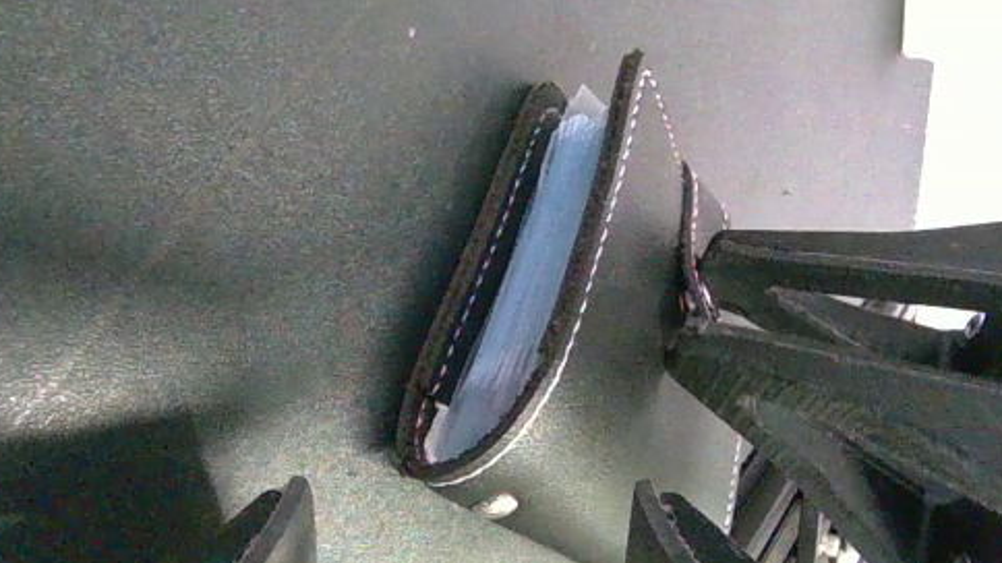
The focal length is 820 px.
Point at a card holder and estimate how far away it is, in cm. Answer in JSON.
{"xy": [597, 423], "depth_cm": 13.4}
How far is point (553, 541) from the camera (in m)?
0.141
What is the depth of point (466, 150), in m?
0.129
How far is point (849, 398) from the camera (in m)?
0.131
